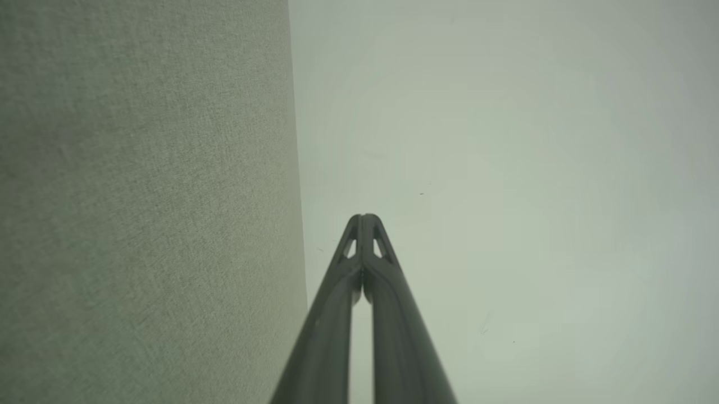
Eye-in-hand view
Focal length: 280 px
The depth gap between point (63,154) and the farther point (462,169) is 450 mm.
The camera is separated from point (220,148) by 176 mm.
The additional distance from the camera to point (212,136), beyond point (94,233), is 62 mm.
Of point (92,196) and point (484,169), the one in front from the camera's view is point (92,196).
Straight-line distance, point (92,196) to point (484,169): 559 mm.
